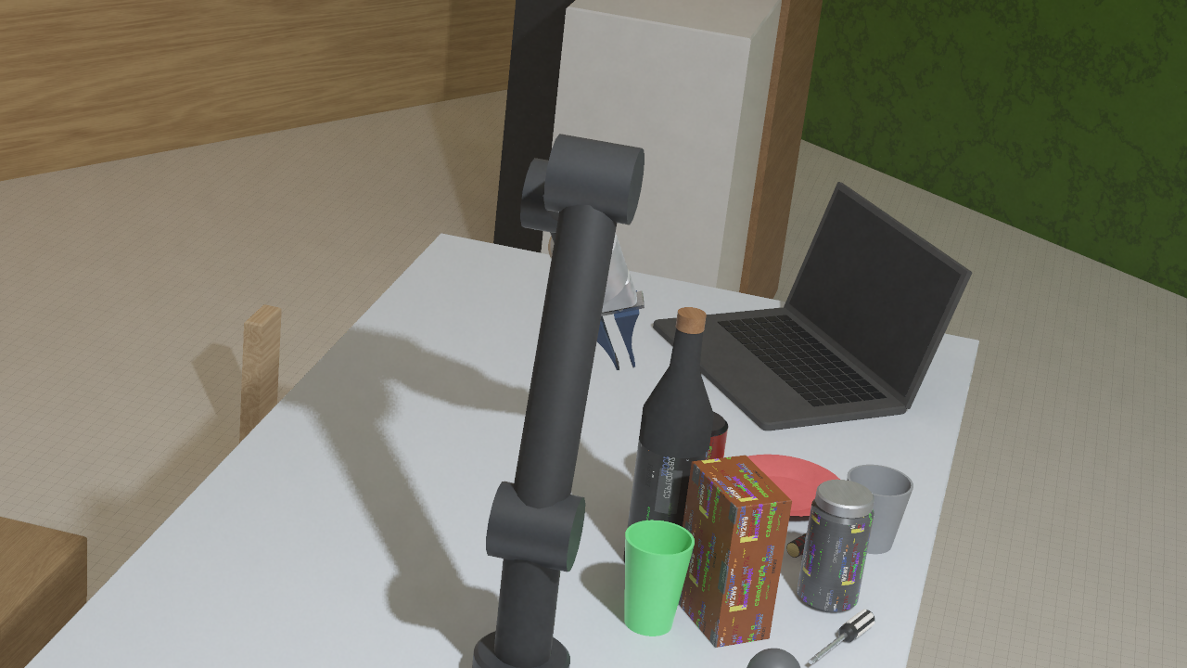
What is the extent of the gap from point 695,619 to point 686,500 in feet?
0.41

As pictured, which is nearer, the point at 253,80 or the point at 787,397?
the point at 787,397

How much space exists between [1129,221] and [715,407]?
3.28 meters

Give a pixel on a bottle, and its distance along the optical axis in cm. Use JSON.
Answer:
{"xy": [672, 429], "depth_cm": 215.1}

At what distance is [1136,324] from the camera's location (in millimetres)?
5325

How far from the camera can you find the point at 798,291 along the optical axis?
9.498ft

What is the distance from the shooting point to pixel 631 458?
2476mm

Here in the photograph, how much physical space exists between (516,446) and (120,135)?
3.42 m

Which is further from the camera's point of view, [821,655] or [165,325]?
[165,325]

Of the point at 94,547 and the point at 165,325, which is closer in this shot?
the point at 94,547

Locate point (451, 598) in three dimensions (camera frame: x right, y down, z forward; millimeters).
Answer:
(-149, 276, 2148)

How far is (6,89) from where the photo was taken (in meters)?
5.30

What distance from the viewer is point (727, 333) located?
9.229 ft

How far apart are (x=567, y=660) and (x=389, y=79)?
4.37 metres

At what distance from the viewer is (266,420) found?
2.46 meters

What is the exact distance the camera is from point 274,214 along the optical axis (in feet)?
17.66

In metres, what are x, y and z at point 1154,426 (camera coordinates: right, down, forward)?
(1.301, 0.214, 4.772)

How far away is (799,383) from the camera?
268.9cm
